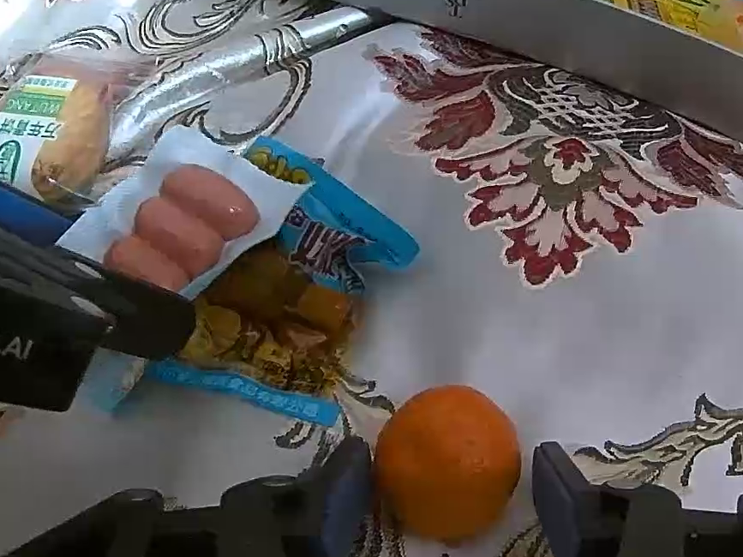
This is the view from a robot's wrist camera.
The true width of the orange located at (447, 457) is 0.036 metres.
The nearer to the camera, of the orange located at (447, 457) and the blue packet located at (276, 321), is the orange.
